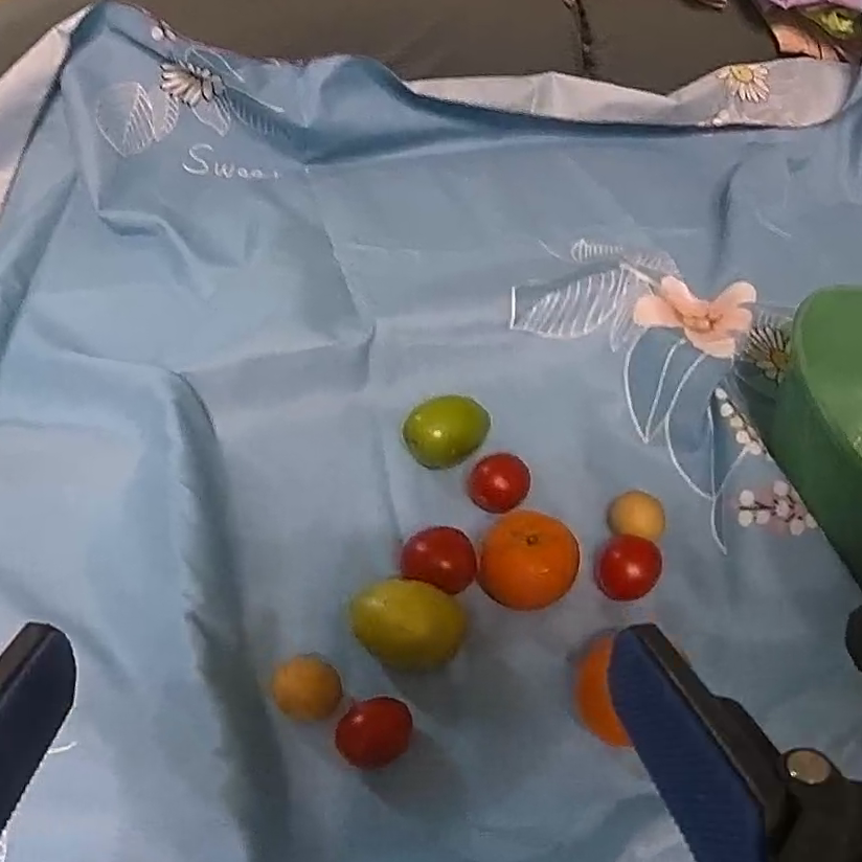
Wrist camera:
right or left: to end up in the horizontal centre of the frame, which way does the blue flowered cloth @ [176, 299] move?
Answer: right
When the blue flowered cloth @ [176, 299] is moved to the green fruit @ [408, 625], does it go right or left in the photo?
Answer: right
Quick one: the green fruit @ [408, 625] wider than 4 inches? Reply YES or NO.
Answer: NO
